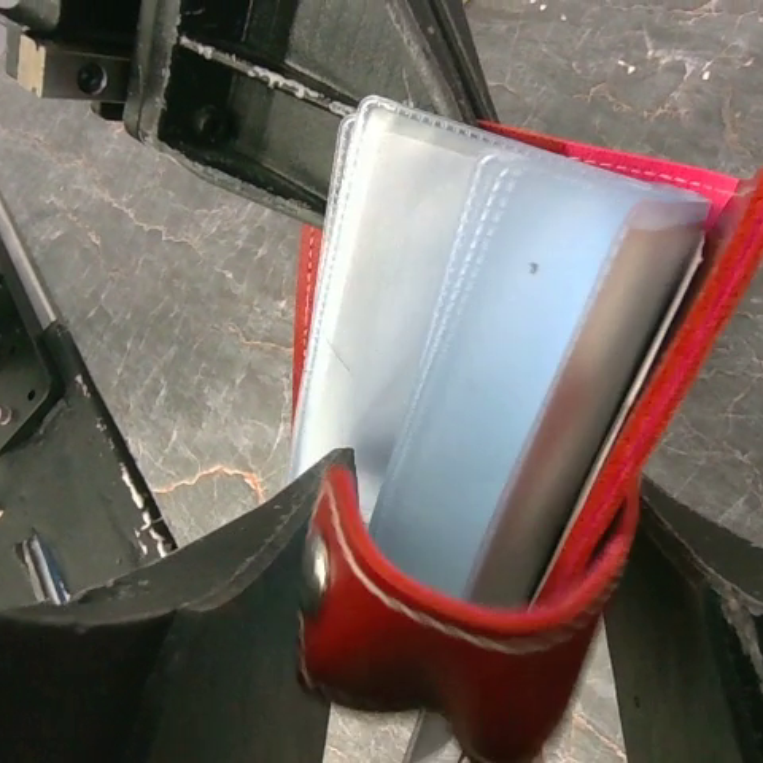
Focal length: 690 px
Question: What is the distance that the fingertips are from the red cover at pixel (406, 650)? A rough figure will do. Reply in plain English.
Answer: Around 6 cm, I'd say.

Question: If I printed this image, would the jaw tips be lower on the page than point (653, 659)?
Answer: No.

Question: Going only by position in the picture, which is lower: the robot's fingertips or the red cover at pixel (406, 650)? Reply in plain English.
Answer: In the picture, the red cover at pixel (406, 650) appears lower than the robot's fingertips.

